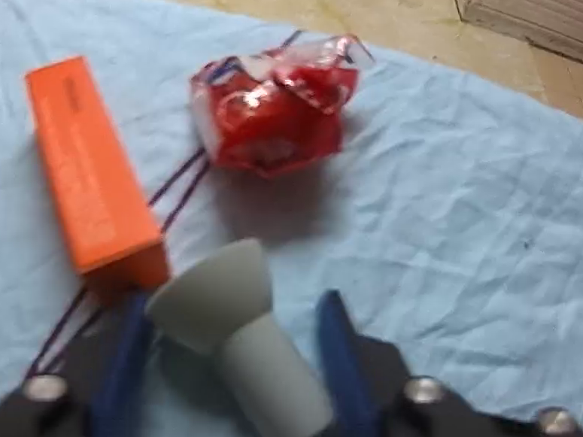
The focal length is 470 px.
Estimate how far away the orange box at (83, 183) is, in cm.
13.4
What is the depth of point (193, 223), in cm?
14.3
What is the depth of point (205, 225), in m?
0.14
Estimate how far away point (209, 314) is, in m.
0.10
